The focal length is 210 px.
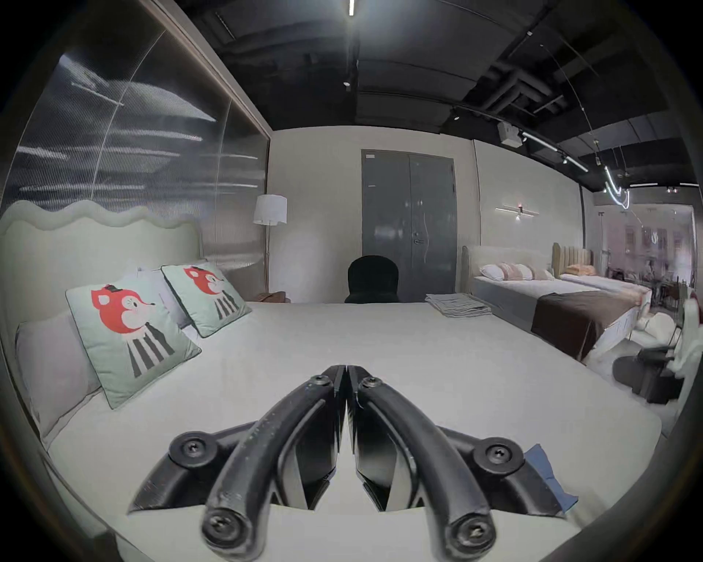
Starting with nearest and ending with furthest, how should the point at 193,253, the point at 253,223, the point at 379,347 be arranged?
the point at 379,347
the point at 193,253
the point at 253,223

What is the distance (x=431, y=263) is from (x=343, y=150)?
207.8 centimetres

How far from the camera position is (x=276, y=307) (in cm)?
122.3

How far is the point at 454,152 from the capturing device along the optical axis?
2.612 metres

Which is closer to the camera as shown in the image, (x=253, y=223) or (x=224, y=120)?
(x=224, y=120)

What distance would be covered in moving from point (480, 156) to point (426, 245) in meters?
1.863

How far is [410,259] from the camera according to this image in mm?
2865

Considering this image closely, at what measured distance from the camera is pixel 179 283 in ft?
2.432

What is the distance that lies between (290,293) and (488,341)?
2.532 meters

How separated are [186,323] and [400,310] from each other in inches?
45.13

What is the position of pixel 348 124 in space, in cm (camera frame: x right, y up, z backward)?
(-5.0, 230.6, -251.5)

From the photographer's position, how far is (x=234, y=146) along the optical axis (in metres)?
1.669

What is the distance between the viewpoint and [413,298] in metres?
2.958

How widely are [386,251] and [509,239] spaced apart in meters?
2.189

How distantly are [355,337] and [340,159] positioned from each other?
2646mm

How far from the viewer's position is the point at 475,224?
2.788m

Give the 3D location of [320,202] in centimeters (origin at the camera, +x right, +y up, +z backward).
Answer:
(-43.5, 106.8, -268.2)

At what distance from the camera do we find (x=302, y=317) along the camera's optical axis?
41.16 inches

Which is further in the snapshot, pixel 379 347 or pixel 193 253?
pixel 193 253

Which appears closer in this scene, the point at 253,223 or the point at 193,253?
the point at 193,253

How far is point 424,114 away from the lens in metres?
2.118

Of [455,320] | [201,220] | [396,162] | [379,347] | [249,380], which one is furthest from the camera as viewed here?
[396,162]

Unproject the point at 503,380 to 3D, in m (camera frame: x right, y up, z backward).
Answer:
(0.438, -0.289, -0.451)
